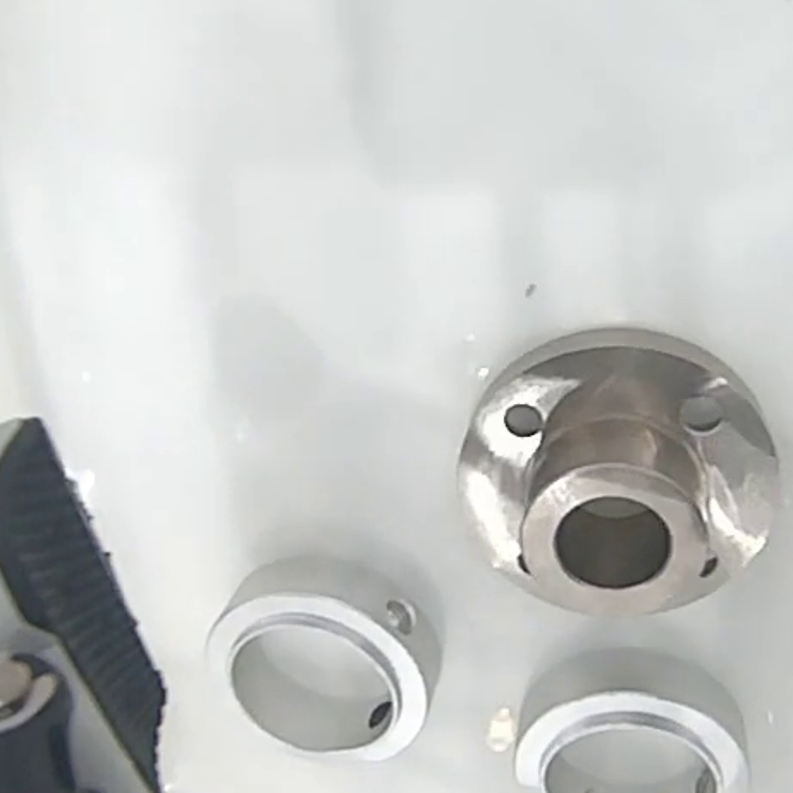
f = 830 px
[request] What does the steel flanged hub measure across?
[reply] 5.3 cm
